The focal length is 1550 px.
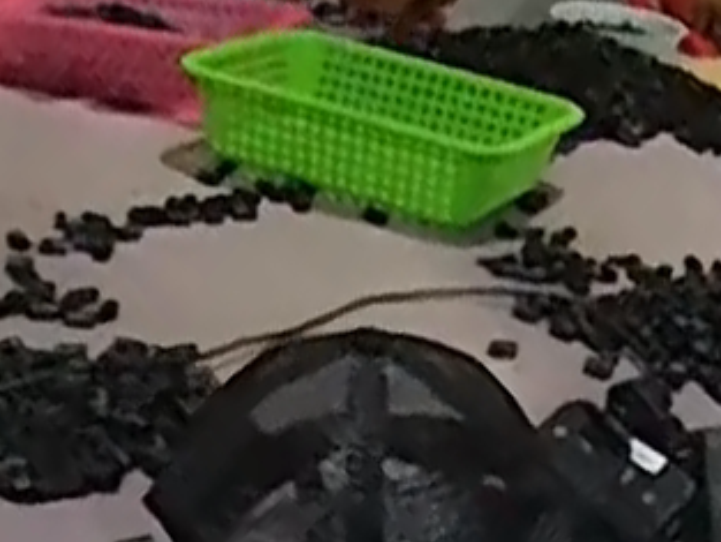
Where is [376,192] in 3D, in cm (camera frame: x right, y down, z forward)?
(1.2, -5.9, 117.5)

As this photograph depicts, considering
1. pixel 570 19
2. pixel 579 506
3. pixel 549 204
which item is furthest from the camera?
pixel 570 19

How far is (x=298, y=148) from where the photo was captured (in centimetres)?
119.2

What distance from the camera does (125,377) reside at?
2.834ft

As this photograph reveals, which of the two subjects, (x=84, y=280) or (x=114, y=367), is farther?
(x=84, y=280)

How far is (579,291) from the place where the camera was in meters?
1.086

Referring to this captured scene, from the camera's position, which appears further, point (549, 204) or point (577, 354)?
point (549, 204)

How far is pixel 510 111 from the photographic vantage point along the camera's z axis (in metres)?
1.276

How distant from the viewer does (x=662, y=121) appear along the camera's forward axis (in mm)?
1503

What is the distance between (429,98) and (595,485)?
0.594 metres

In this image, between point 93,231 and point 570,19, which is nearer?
point 93,231

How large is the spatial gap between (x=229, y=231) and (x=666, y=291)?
31.5 cm

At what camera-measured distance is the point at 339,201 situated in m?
1.184

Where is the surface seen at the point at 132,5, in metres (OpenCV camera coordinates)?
(-0.210, -0.244, 1.448)

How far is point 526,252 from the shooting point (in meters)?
1.138

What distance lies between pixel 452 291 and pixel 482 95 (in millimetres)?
281

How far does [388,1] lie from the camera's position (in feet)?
5.574

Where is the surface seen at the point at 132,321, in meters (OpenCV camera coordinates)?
(-0.140, 0.031, 0.957)

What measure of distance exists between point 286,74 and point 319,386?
683mm

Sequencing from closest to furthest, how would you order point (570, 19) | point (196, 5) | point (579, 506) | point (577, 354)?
point (579, 506)
point (577, 354)
point (196, 5)
point (570, 19)

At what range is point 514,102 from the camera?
1.275 m

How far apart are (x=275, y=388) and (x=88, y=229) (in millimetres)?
445

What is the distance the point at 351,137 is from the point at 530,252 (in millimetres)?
161
